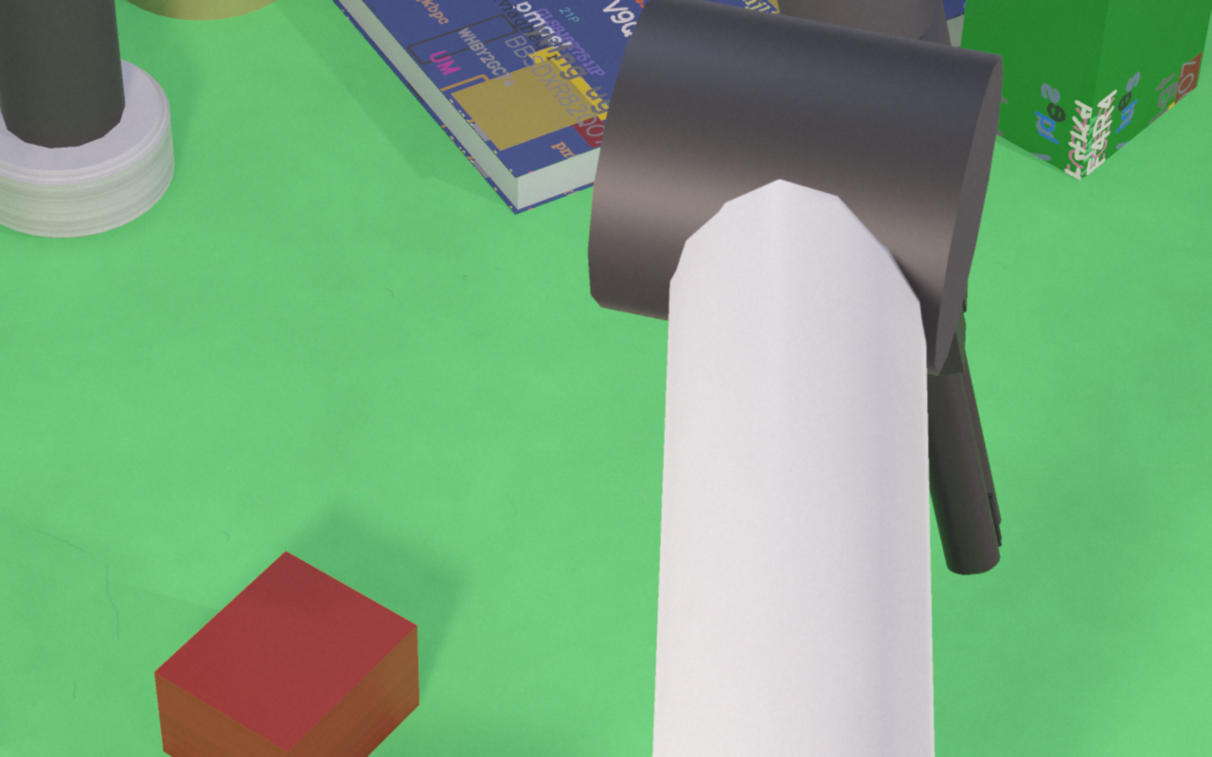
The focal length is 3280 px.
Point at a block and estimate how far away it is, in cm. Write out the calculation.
Pixel: (290, 672)
Edge pixels: (174, 653), (418, 653)
Size in the image = 418 - 174 = 244 px
True size ≈ 8.1 cm
Depth = focal length · true size / size in the image = 3280 · 8.1 / 244 = 108.9 cm
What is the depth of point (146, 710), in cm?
111.8
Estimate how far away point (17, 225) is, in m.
1.284
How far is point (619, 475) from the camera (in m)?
1.203
